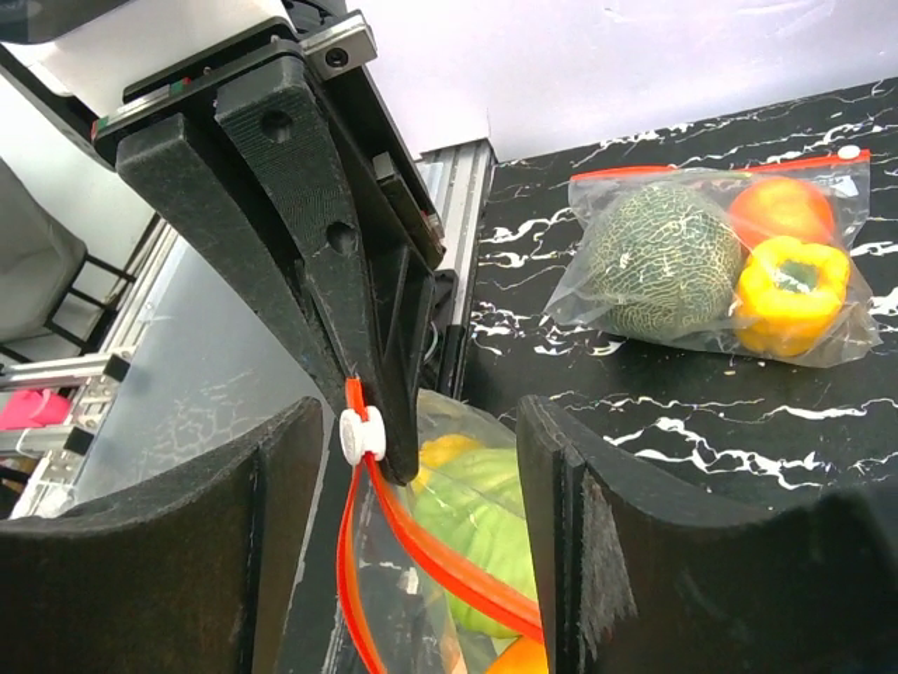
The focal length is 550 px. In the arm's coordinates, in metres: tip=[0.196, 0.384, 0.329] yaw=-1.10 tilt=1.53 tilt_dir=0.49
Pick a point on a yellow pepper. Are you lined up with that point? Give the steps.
Yellow pepper: at (793, 281)
Spot straight below the gripper: (598, 615)
Offset right in the image ≈ 0.174 m
Offset up in the image ≈ 0.170 m
Image right, in the arm's axes = (cos(yaw), sin(yaw)) = (cos(-1.10), sin(-1.10)) = (0.454, -0.891)
Image up, in the arm's axes = (-sin(yaw), cos(yaw)) = (0.891, 0.454)
Move = offset right · image right + offset up · image up = 0.174 · (0.454, -0.891) + 0.170 · (0.891, 0.454) = (0.230, -0.078) m
New position = tip + move = (0.196, 0.384) + (0.230, -0.078) = (0.426, 0.306) m
Length of the move = √(0.230² + (-0.078)²) = 0.243 m
Lined up (within 0.02 m)? 0.243 ≥ 0.02, so no
